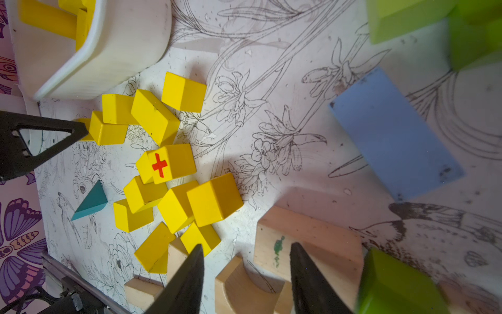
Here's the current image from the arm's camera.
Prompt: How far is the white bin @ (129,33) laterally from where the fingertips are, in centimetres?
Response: Left 9.6 centimetres.

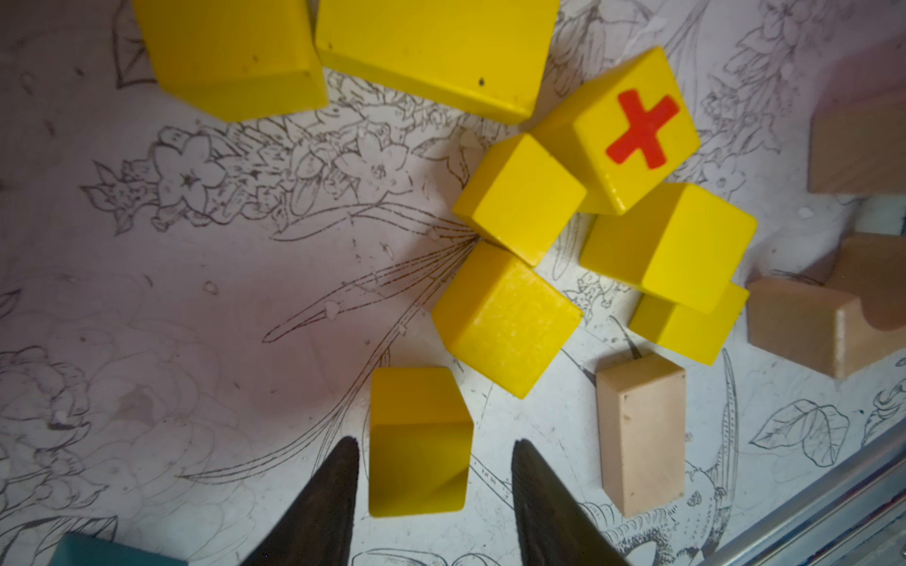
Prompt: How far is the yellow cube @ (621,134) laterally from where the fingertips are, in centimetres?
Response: Right 4.7 centimetres.

